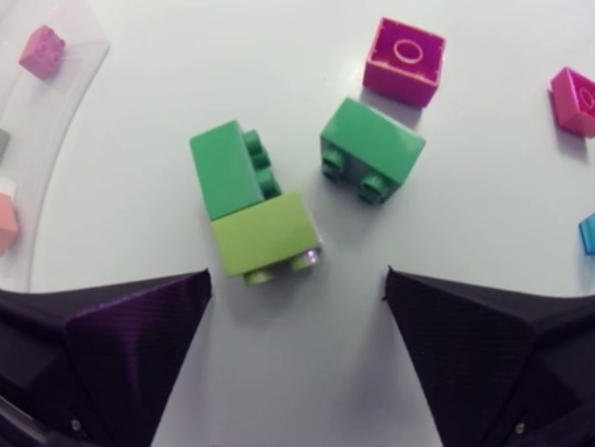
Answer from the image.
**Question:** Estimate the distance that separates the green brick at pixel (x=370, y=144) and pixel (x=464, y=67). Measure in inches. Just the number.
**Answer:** 3.6

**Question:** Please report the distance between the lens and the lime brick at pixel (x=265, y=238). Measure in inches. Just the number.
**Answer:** 3.6

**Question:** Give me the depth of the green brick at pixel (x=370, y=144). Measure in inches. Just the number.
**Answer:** 3.6

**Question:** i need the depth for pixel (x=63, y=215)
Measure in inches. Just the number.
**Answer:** 5.3

